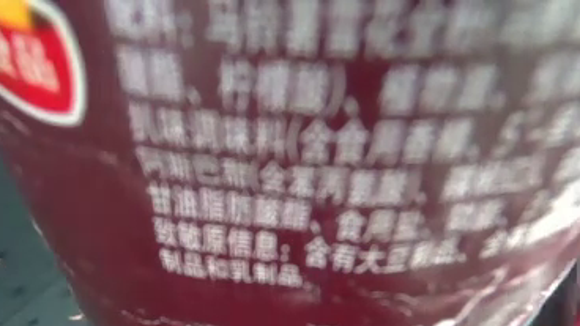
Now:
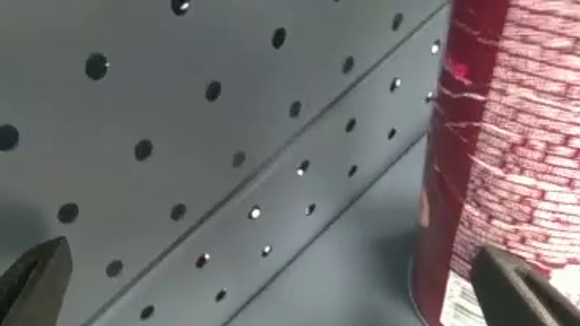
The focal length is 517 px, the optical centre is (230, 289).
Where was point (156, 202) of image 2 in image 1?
[4, 285]
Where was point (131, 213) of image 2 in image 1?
out of view
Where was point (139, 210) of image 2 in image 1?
out of view
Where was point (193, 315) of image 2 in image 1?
out of view
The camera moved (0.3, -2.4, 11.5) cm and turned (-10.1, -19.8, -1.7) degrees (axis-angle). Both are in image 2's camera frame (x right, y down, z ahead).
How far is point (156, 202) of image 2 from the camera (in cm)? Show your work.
Match in image 1: (4, 285)
Lens distortion: small
Without the rotation = (4, 285) rotated by (10.1, 19.8, 1.7) degrees = (195, 192)
Shift in x = 195 - 156 = 39 px
Pixels from centre = 195 - 230 = -35 px
Depth = (focal length * move right - pixels from centre * move ahead) / shift = (517 * 0.3 - (-35) * 11.5) / 39 = (155.1 - (-402.5)) / 39 = 557.6 / 39 = 14.3 cm
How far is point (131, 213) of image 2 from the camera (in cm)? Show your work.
Match in image 1: out of view, so can't triangulate
Depth ≈ 14.0 cm
